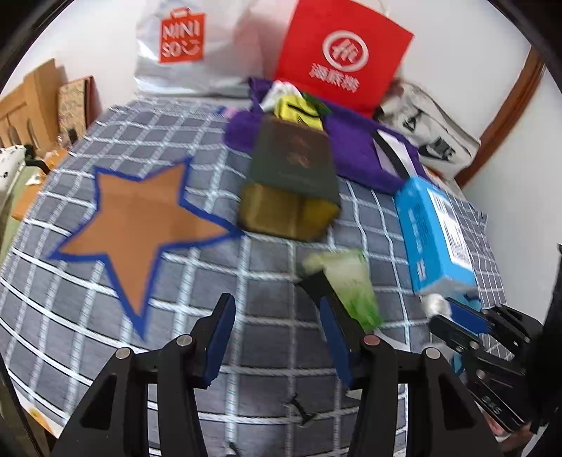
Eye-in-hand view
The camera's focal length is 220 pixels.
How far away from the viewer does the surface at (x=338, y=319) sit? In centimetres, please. Approximately 9.0 centimetres.
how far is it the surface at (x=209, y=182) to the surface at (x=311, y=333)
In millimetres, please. Approximately 177 millimetres.
